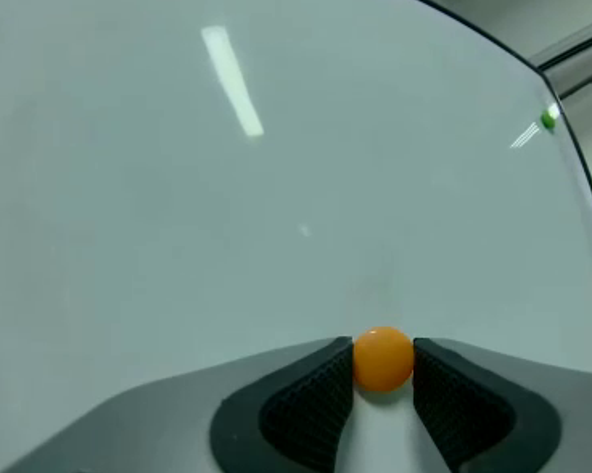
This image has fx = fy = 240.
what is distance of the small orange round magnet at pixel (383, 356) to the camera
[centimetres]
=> 9.5
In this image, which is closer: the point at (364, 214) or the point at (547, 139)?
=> point at (364, 214)
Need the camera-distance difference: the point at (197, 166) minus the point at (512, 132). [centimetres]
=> -4.4
